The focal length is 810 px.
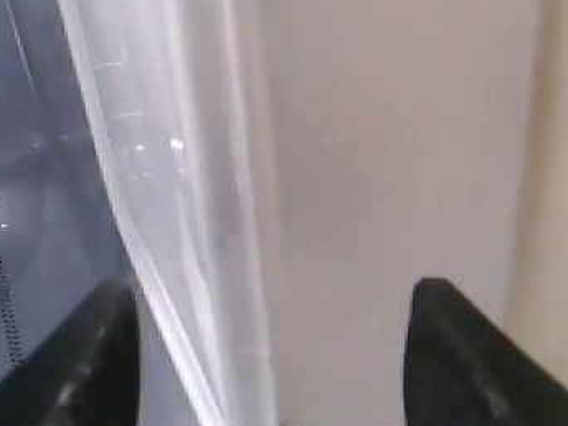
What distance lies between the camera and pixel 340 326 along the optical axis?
0.152 metres

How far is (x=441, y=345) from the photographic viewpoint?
0.102 m

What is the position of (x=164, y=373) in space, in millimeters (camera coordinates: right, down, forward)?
(-54, 71, 376)

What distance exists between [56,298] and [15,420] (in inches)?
15.26

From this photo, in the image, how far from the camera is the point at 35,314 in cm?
44.9

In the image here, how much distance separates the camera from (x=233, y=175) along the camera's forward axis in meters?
0.119

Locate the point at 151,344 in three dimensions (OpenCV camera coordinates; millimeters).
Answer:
(-62, 60, 389)

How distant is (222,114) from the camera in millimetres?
113

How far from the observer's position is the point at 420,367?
112 millimetres

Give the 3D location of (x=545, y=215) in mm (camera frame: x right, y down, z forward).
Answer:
(53, 0, 167)

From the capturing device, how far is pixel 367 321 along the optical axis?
0.155 meters

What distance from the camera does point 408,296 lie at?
0.521 ft

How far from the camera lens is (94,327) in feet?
0.331

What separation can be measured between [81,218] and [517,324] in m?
0.351

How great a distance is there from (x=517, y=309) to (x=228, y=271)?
0.278 feet

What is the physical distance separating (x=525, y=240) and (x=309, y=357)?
54mm
